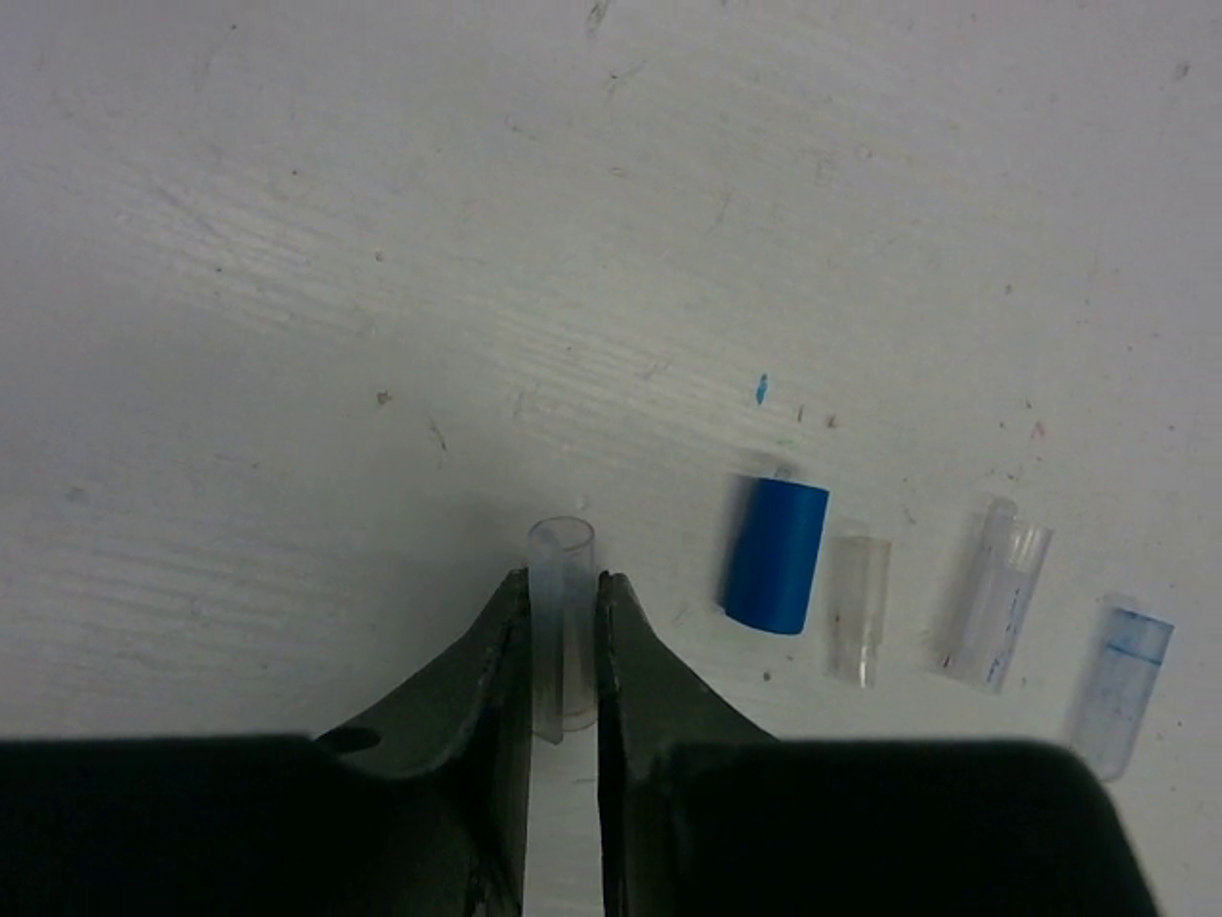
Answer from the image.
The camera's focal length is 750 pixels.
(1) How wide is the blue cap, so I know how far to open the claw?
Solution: About 1.6 cm.
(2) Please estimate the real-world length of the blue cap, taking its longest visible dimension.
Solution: That's around 3.1 cm.
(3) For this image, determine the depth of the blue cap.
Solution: Approximately 15.2 cm.
